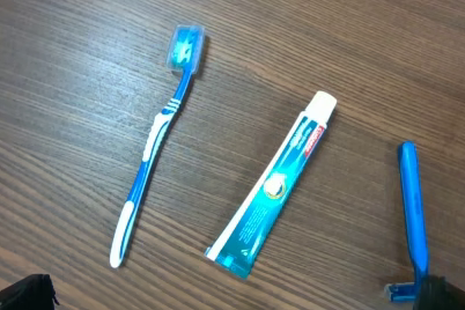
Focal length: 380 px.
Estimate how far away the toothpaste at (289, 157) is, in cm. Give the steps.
Actual size ≈ 14.3 cm
Edges: (224, 267), (327, 95)
Apparent size = √((327 - 224)² + (267 - 95)²) = 200 px
Depth = focal length × actual size / apparent size = 380 × 14.3 / 200 = 27.2 cm
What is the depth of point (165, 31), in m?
0.290
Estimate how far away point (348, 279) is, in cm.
27.2
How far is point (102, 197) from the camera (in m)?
0.279
